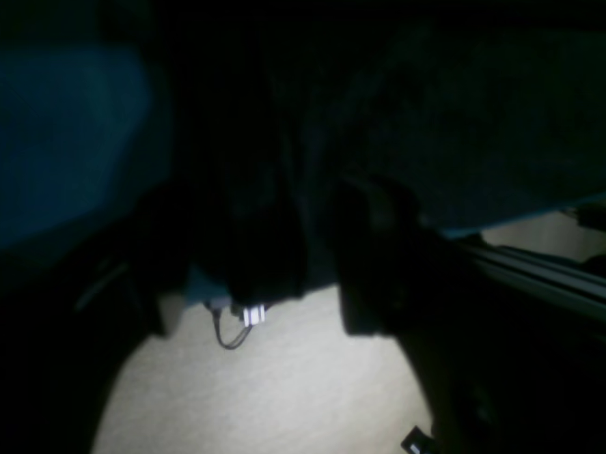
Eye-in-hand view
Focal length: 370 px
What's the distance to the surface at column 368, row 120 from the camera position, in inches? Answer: Approx. 5.2 in
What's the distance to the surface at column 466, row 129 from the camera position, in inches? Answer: Approx. 6.4 in
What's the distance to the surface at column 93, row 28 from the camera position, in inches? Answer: Approx. 3.6 in
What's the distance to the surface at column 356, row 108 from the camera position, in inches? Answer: Approx. 5.1 in
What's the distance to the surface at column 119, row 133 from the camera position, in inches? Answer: Approx. 3.9 in
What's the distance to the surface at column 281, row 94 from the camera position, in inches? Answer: Approx. 4.4 in
